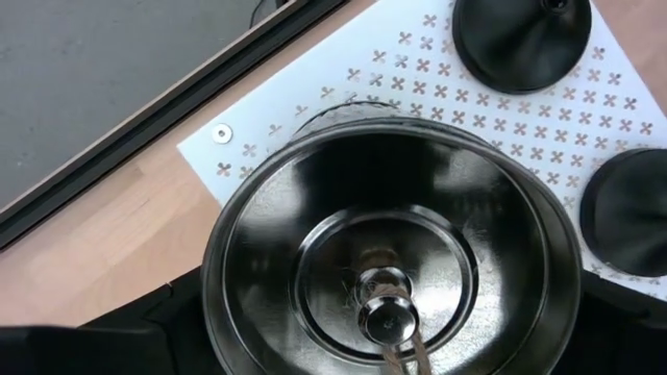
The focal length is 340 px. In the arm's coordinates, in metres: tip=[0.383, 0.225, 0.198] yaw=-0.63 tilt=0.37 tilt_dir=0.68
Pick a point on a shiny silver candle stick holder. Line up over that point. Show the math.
Shiny silver candle stick holder: pixel (389, 321)
Spot straight below the gripper: (367, 249)
Offset right in the image ~ -0.004 m
Offset up in the image ~ -0.006 m
Image right, in the arm's axes = (cos(yaw), sin(yaw)) = (cos(-0.63), sin(-0.63)) = (0.808, -0.589)
Image up, in the arm's axes = (-sin(yaw), cos(yaw)) = (0.589, 0.808)
Move = offset right * image right + offset up * image up = -0.004 * (0.808, -0.589) + (-0.006) * (0.589, 0.808) = (-0.007, -0.002) m
Goal = tip + move = (0.383, 0.225) + (-0.007, -0.002) = (0.376, 0.223) m
Distance to move = sqrt((-0.007)**2 + (-0.002)**2) = 0.007 m
Already lined up (within 0.02 m)? 0.007 < 0.02, so yes
